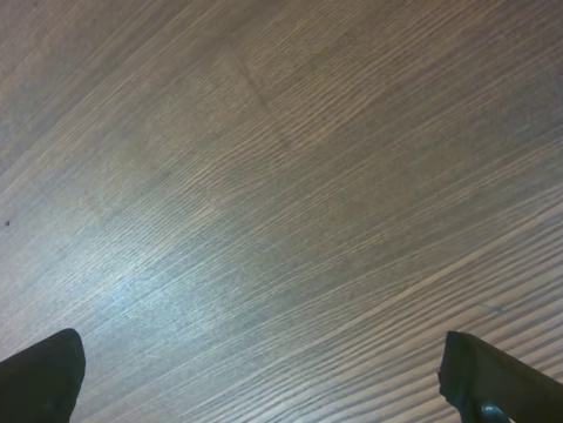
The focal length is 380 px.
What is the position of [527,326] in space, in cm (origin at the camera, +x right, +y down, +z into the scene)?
(15.9, 7.4, 25.1)

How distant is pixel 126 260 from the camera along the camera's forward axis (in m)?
0.32

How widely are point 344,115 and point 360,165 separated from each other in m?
0.04

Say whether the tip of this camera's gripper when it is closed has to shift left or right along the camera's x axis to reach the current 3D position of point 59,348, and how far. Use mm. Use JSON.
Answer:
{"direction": "left", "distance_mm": 46}

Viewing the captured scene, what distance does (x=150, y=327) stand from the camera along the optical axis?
12.55 inches

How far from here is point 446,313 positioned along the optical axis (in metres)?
0.26

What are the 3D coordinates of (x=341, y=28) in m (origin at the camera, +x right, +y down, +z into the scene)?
(0.042, -0.127, 0.264)

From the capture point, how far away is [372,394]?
0.914ft

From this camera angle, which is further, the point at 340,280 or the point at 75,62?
the point at 75,62

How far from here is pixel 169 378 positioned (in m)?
0.32

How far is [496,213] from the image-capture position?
25.0 cm

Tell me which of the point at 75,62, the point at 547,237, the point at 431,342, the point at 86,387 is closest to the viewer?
the point at 547,237

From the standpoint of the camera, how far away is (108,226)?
0.32 m

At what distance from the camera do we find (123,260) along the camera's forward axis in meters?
0.32

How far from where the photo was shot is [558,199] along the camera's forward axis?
24.1 centimetres

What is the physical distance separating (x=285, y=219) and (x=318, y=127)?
7.0cm

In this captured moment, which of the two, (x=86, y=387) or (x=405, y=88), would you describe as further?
(x=86, y=387)

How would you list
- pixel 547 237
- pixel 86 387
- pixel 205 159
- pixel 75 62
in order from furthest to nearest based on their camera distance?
pixel 86 387, pixel 75 62, pixel 205 159, pixel 547 237

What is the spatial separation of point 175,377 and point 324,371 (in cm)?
12.7

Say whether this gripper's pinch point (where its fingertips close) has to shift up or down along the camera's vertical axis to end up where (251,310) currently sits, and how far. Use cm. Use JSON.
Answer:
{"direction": "down", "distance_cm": 4.3}

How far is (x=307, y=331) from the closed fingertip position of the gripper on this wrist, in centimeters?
20.1

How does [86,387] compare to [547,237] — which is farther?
[86,387]

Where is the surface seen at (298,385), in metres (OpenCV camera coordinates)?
(0.013, 0.133, 0.291)

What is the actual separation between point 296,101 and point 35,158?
0.796 feet

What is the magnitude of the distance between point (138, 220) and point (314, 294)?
0.16 meters

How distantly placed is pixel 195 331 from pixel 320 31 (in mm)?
249

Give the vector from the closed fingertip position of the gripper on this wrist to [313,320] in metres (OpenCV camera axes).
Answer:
(0.027, 0.046, 0.190)
